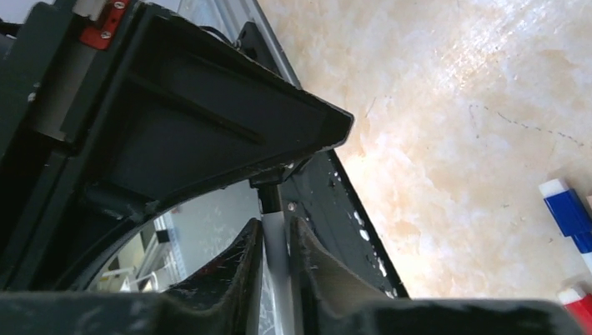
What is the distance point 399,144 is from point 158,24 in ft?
0.733

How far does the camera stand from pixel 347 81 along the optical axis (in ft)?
1.097

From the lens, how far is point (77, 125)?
3.99 inches

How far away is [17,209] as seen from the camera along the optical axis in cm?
10.0

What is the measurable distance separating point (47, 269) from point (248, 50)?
0.385 meters

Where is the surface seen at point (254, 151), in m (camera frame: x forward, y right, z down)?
(0.127, -0.015, -0.006)

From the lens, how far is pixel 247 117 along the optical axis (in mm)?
127

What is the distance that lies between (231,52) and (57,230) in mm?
76

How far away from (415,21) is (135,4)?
22.5 centimetres

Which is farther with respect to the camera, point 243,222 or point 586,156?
point 243,222

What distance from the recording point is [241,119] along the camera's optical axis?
0.127 metres

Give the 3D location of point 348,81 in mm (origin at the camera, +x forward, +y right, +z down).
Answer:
(333, 48, -79)

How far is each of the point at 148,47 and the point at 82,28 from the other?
0.019 meters

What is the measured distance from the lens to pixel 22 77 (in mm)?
93

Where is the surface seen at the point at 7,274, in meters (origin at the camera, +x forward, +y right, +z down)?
(0.094, -0.078, 0.029)

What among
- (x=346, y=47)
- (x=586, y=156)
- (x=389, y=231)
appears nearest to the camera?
(x=586, y=156)

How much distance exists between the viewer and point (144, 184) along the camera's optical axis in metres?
0.116

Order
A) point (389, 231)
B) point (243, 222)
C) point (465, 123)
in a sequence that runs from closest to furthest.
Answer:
point (465, 123) → point (389, 231) → point (243, 222)

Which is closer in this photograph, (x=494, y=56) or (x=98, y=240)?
(x=98, y=240)

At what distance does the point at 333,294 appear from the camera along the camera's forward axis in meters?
0.073

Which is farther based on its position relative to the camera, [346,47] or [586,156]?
[346,47]

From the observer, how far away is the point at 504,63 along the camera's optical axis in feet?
0.746

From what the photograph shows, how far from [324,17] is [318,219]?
0.201 metres
